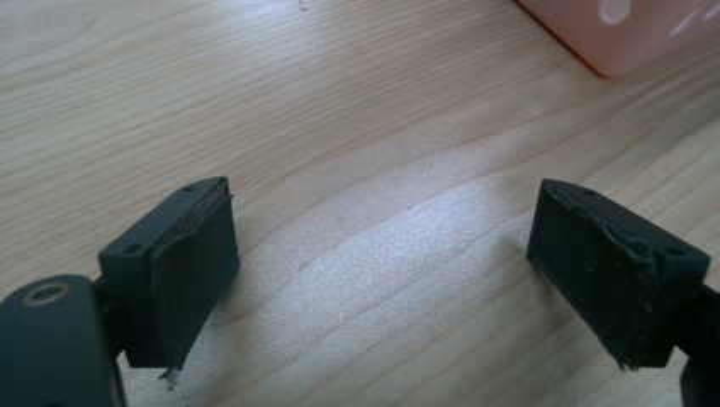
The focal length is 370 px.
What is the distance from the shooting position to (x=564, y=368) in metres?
0.093

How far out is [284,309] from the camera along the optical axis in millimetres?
97

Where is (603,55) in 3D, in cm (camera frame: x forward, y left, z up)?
(12.6, -8.4, 5.1)

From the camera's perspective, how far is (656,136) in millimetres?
123

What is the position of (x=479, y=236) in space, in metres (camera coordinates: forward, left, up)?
(0.107, -0.035, -0.009)

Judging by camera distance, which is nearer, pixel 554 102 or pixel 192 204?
pixel 192 204

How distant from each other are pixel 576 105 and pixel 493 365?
92 mm

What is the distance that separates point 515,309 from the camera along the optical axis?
0.324ft

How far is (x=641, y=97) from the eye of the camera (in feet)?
0.425

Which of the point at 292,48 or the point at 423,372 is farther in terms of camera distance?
the point at 292,48

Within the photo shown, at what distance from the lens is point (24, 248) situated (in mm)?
101

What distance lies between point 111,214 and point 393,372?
0.090m

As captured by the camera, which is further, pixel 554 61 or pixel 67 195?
pixel 554 61

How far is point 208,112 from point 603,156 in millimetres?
130

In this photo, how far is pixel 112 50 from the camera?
130 millimetres

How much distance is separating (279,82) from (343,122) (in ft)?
0.091

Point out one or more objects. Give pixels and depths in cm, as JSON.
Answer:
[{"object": "basket", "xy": [629, 33], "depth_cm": 11.6}]

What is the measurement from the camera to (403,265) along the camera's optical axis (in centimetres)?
10.3
